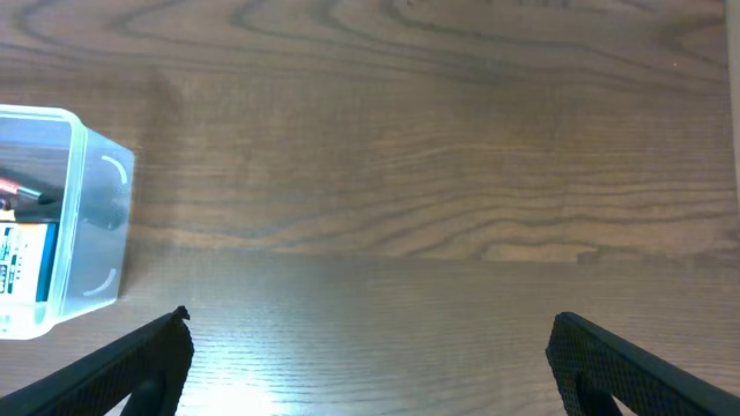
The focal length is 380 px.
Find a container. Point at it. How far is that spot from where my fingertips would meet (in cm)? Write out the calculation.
Where the fingertips would meet: pixel (365, 344), depth ≈ 9.5 cm
Container: pixel (54, 151), depth ≈ 39.3 cm
Ahead = object depth - fingertip depth = 39.3 - 9.5 = 29.8 cm
Right of the fingertips ≈ -33.0 cm
Down from the fingertips ≈ -9.3 cm
Straight-line distance = √(ahead² + right² + down²) = √(29.8² + (-33.0)² + (-9.3)²) = 45.4 cm
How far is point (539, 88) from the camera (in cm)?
41.6
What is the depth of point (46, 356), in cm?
37.9
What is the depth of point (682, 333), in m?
0.387
